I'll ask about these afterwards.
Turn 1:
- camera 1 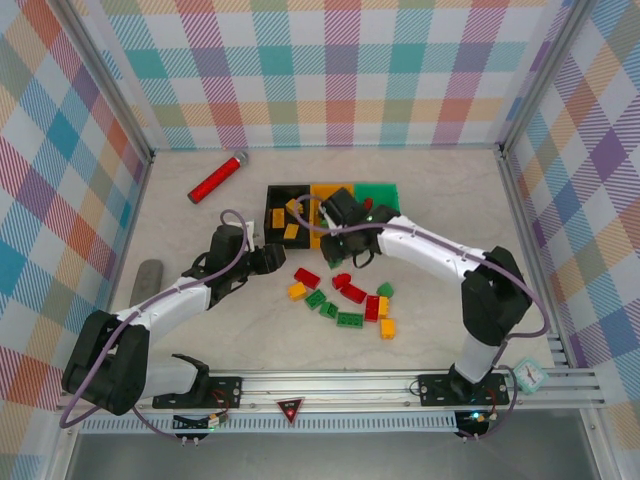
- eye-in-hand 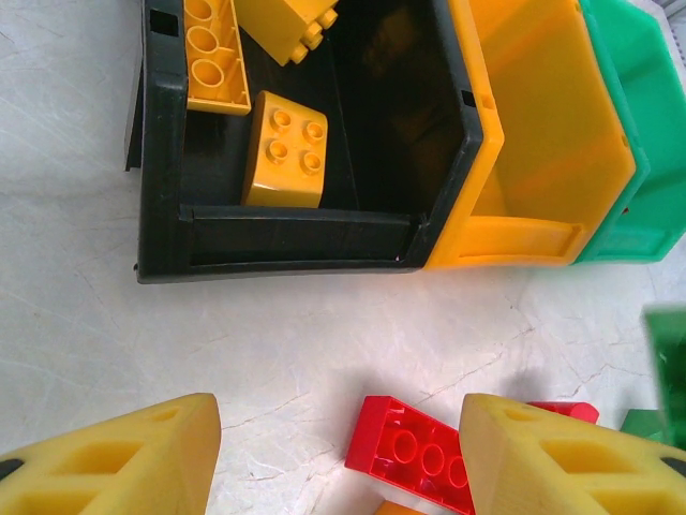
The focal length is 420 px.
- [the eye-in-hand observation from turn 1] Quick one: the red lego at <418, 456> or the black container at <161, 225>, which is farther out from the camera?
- The red lego is deeper.
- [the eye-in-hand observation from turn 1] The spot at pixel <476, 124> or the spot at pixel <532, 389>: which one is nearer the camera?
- Looks like the spot at pixel <476, 124>.
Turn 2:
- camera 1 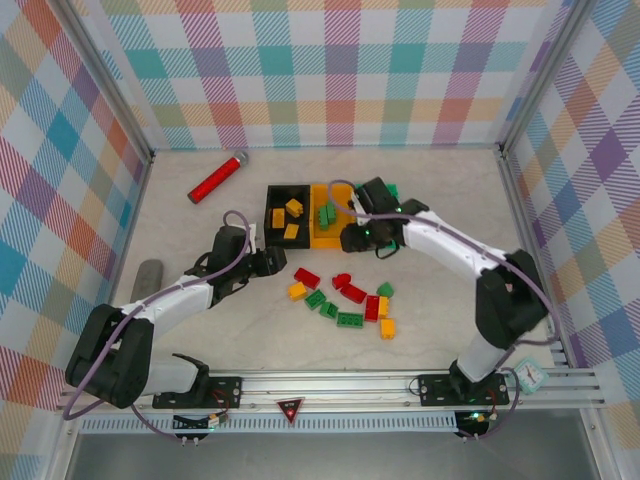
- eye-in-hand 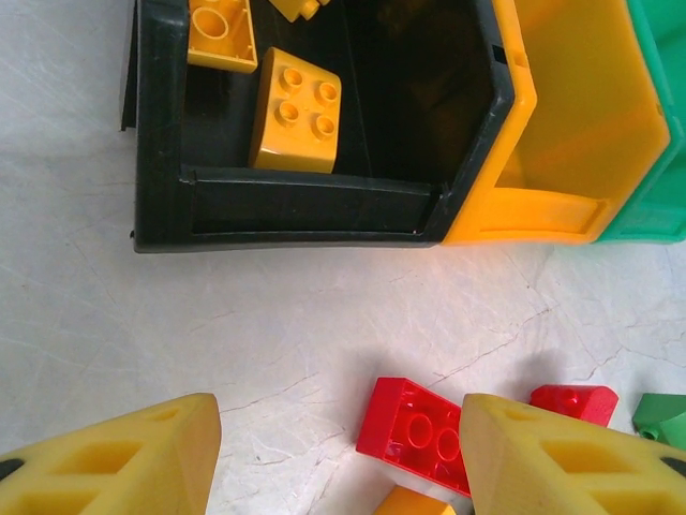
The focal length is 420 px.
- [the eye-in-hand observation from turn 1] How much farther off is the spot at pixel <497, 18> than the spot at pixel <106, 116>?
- Roughly 11.1 cm farther from the camera.
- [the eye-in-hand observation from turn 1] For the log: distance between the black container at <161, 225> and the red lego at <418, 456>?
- Somewhere around 13.8 cm.
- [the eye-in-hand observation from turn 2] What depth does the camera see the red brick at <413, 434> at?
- Roughly 16.5 cm from the viewpoint.
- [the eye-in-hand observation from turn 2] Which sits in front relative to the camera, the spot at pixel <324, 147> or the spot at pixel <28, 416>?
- Pretty sure it's the spot at pixel <28, 416>.
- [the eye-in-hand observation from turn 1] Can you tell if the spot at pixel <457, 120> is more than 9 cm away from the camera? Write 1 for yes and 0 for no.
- 1
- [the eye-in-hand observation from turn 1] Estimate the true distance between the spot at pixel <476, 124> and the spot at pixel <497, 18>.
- I'd say 17.3 cm.
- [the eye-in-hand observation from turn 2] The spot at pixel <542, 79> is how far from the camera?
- It's about 25.7 cm away.
